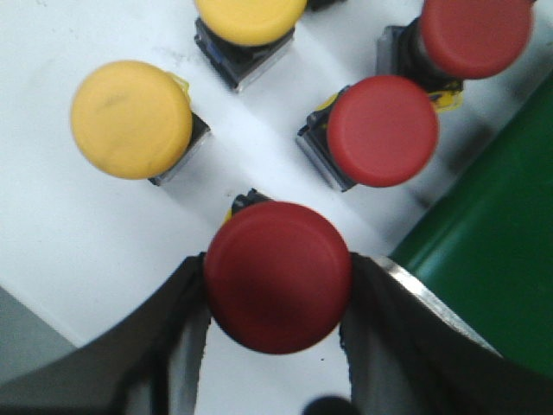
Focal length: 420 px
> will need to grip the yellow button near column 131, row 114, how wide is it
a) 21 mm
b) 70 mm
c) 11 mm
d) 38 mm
d
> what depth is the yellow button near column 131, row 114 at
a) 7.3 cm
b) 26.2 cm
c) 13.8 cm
c
